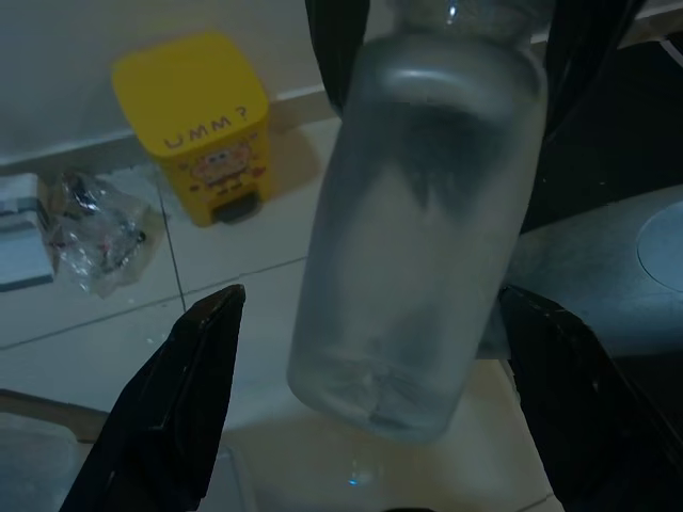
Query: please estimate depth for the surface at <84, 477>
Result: Looks like 6.0 cm.
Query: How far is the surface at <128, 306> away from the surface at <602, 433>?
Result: That's roughly 89.5 cm.
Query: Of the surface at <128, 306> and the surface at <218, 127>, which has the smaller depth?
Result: That would be the surface at <218, 127>.
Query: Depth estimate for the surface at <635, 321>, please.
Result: 22.3 cm from the camera.
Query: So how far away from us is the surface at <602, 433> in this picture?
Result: It's roughly 7.1 cm from the lens.
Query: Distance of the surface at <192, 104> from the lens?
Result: It's 71.2 cm away.
